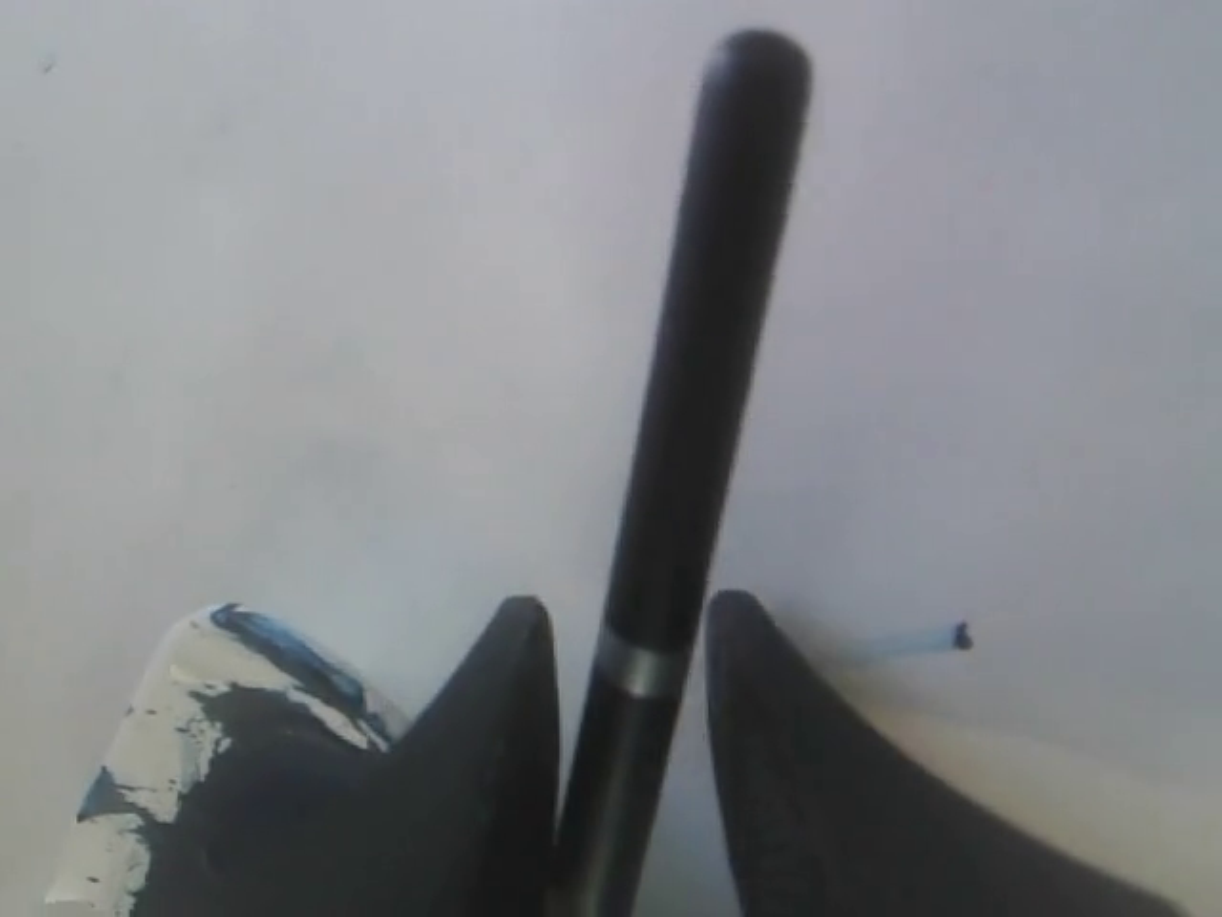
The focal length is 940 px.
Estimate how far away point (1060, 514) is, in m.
0.099
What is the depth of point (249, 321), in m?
0.178
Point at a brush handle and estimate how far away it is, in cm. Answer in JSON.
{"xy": [757, 77], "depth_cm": 10.8}
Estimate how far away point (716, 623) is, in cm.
11.2
